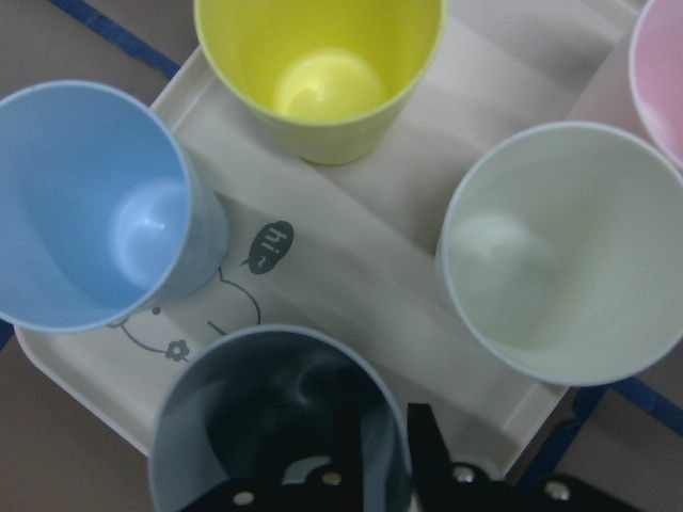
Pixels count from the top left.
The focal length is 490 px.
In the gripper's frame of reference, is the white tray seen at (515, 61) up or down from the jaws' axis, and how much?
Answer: For the arm to point straight at the white tray seen at (515, 61), its up/down shift in the end effector's frame is 140mm up.
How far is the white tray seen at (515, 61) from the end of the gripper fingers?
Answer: I estimate 177mm.
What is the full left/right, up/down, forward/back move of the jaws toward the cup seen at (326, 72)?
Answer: You'd move 22mm to the left, 134mm up and 81mm forward.
